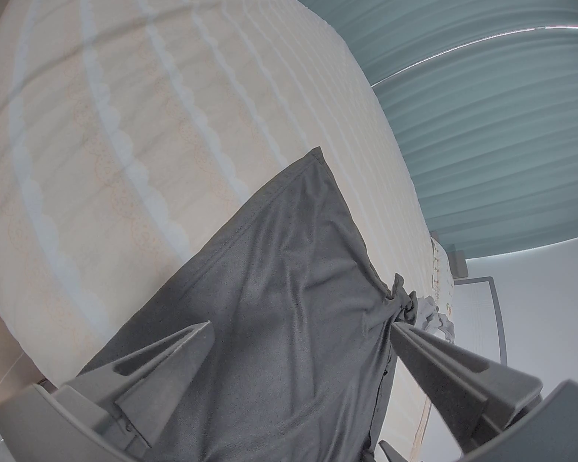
1. What depth would a depth sensor at the camera report for the surface at (x=198, y=362), in m? No need to be exact.
Approximately 0.08 metres
2. What depth would a depth sensor at the camera report for the surface at (x=329, y=326), in m? No need to be exact.
Approximately 0.23 metres
3. What depth would a depth sensor at the camera report for the surface at (x=400, y=392), in m? No need to be exact.
Approximately 0.40 metres
4. What depth would a depth sensor at the camera report for the surface at (x=447, y=155), in m? No need to be exact.
Approximately 1.11 metres
5. What depth would a depth sensor at the camera report for the surface at (x=171, y=275), in m? No need to be exact.
Approximately 0.12 metres
